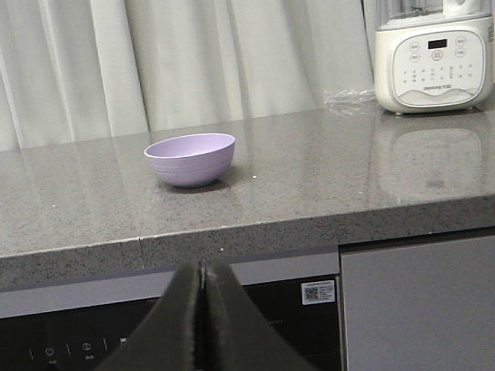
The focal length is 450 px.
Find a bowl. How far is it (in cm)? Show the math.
Location: (191, 161)
Edge pixels: (150, 166), (232, 155)
Size in pixels = sqrt((232 - 150)^2 + (166 - 155)^2) = 83 px
Actual size: about 11.5 cm
Distance from the camera = focal length * actual size / size in pixels = 450 * 11.5 / 83 = 62.3 cm
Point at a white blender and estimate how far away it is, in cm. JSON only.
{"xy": [433, 66], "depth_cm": 81.4}
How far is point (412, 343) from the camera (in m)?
0.569
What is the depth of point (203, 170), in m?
0.607
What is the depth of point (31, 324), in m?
0.556
